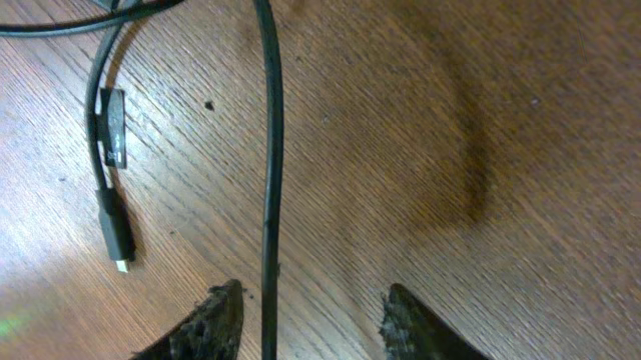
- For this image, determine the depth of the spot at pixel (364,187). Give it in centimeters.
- 11.3 cm
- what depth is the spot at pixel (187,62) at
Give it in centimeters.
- 12.7 cm
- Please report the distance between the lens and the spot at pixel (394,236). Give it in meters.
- 0.112 m
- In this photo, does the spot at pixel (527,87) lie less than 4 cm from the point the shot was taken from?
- no
